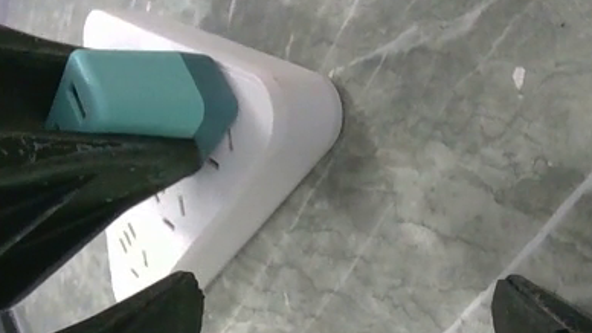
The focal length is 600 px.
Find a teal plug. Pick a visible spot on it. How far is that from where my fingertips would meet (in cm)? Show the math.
Where the fingertips would meet: pixel (357, 282), depth ≈ 14.9 cm
Teal plug: pixel (112, 92), depth ≈ 16.4 cm
Forward = object depth - fingertip depth = 16.4 - 14.9 = 1.5 cm
Right of the fingertips ≈ -6.8 cm
Down from the fingertips ≈ -5.0 cm
Straight-line distance = sqrt(forward^2 + right^2 + down^2) = sqrt(1.5^2 + (-6.8)^2 + (-5.0)^2) = 8.6 cm
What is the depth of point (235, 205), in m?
0.209
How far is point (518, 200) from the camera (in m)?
0.153
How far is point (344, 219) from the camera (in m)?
0.205
